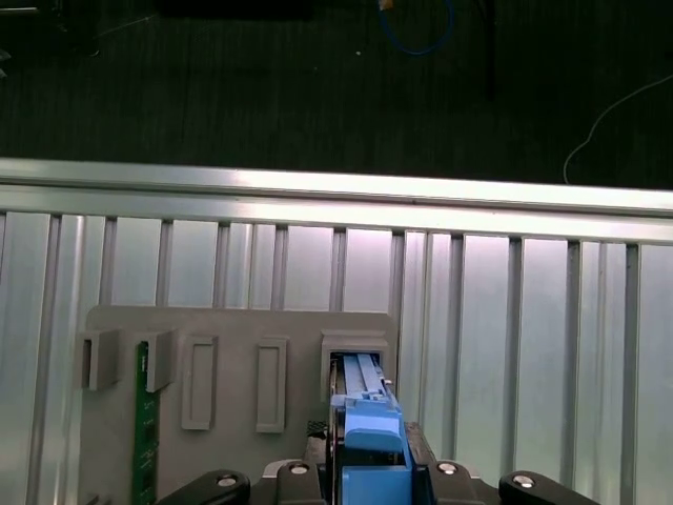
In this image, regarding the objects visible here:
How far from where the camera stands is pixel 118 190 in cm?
28.4

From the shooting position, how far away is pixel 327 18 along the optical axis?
1.15 metres

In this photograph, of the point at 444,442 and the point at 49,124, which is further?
the point at 49,124

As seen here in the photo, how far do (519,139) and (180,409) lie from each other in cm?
113.1

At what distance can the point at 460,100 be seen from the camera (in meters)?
1.13

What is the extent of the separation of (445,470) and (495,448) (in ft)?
0.66

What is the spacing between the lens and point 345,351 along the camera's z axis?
0.24 meters

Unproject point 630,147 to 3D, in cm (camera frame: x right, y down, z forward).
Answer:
(80.6, -30.1, 113.0)

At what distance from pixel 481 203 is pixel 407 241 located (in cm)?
5.6

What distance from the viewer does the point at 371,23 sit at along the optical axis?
114.4cm

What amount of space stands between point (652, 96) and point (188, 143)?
1.28 metres

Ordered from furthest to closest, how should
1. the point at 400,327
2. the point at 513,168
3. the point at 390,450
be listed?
the point at 513,168 → the point at 400,327 → the point at 390,450

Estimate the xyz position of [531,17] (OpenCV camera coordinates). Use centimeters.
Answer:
(54.0, -66.6, 114.1)

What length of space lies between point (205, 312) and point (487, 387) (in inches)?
7.65

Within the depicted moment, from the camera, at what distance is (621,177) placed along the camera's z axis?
1.13m

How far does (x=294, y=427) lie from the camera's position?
269 mm

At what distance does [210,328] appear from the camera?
272 mm

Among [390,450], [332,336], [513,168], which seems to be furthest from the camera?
[513,168]

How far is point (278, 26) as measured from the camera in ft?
3.77

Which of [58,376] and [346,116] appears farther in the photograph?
[346,116]

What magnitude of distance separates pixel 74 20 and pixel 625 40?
1500 mm

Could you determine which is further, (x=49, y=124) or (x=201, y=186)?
(x=49, y=124)

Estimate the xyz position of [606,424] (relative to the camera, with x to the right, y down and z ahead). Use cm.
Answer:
(18.1, 11.2, 27.6)
